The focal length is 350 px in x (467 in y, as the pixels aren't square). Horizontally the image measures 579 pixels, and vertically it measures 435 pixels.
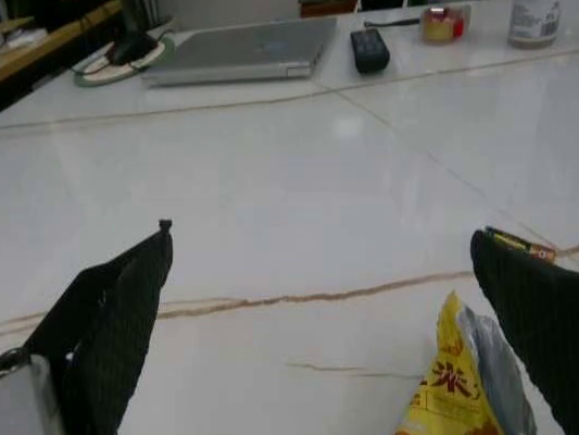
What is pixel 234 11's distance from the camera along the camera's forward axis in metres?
2.524

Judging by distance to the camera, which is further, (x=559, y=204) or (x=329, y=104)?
(x=329, y=104)

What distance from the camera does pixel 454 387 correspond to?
176mm

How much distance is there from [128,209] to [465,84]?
408mm

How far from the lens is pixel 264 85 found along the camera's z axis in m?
0.536

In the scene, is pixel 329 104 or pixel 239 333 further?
pixel 329 104

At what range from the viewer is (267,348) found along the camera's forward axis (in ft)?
0.786

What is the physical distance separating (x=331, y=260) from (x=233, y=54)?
41.0cm

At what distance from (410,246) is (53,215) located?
38.8 cm

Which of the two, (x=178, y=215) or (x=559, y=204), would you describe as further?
(x=178, y=215)

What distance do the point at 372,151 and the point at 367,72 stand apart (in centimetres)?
16.5

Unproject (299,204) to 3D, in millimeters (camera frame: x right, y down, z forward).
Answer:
(9, -9, 334)

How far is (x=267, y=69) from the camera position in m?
0.534

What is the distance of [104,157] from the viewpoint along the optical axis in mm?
476

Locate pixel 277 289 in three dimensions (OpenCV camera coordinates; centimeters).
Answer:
(-0.9, 4.2, 27.2)

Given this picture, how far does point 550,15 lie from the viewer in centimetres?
44.2

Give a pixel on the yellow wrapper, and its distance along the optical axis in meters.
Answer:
(460, 433), 0.161 meters

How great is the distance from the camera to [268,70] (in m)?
0.534
